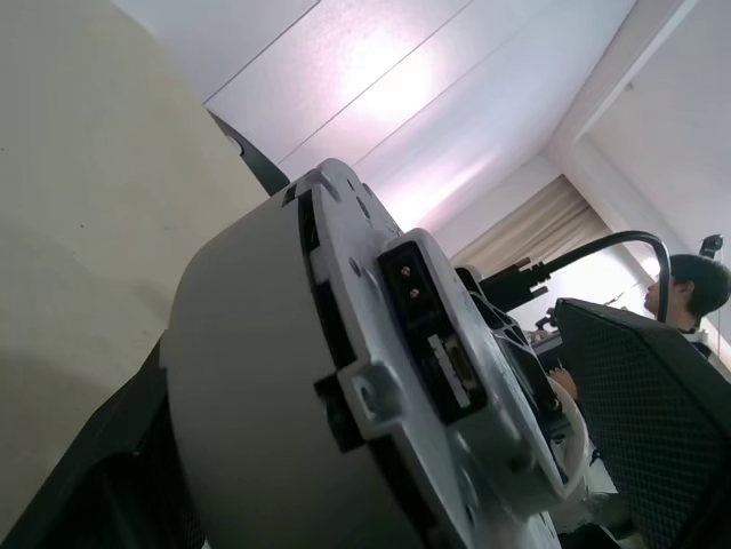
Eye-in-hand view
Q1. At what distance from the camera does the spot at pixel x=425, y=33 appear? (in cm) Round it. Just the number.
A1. 107

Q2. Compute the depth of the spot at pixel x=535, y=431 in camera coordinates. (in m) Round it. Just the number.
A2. 0.07

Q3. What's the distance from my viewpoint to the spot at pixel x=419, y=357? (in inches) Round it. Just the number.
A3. 3

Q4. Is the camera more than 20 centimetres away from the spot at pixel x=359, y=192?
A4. nope

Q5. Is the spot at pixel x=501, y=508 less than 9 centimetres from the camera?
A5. yep

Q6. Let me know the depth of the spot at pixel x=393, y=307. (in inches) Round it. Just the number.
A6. 3

